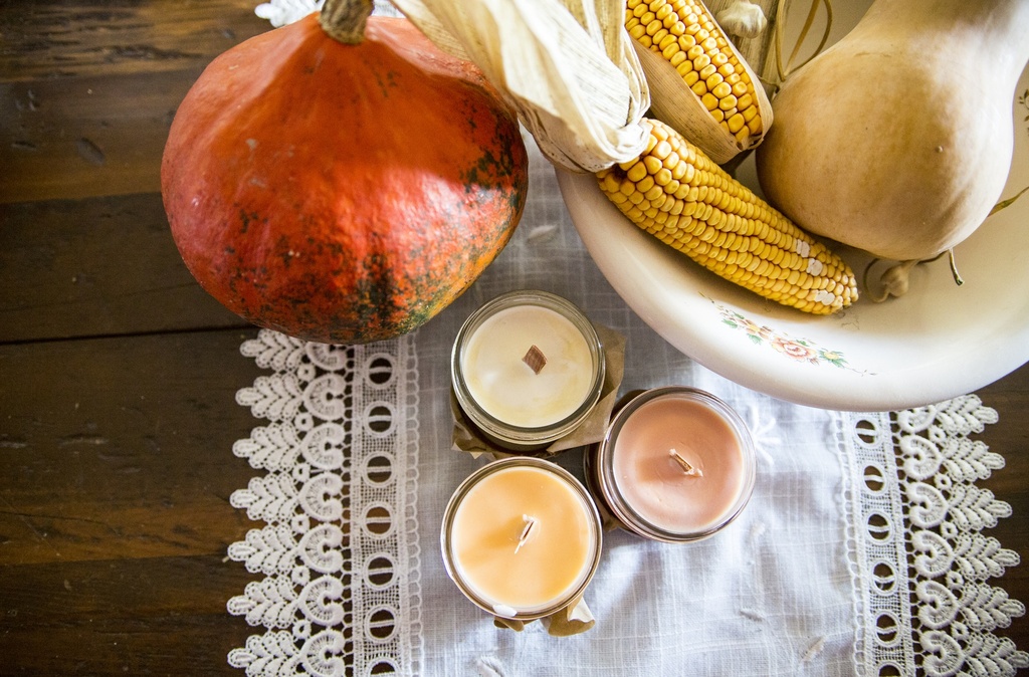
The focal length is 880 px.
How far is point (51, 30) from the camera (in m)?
0.472
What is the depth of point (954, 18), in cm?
36.5
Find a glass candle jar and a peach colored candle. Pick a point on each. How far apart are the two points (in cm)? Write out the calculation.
Glass candle jar: pixel (673, 464), depth ≈ 42.1 cm
Peach colored candle: pixel (523, 539), depth ≈ 40.0 cm
Difference in the image plane ≈ 7.8 cm
Depth difference = 42.1 - 40.0 = 2.1 cm
Total distance = √(difference in the image plane² + depth difference²) = √(7.8² + 2.1²) = 8.1 cm
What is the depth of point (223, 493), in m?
0.435
